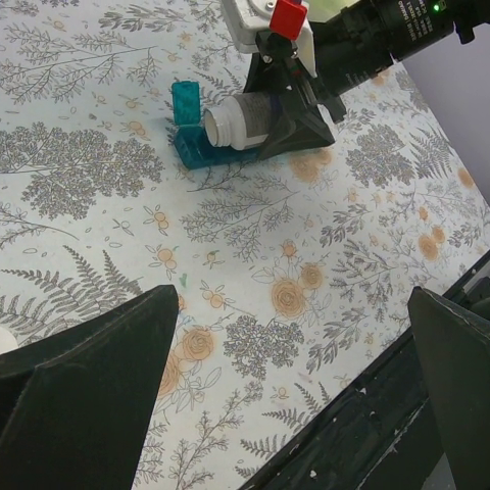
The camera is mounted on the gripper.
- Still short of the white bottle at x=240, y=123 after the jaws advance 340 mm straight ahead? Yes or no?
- No.
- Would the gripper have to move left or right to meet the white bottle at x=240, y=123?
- I'd say left.
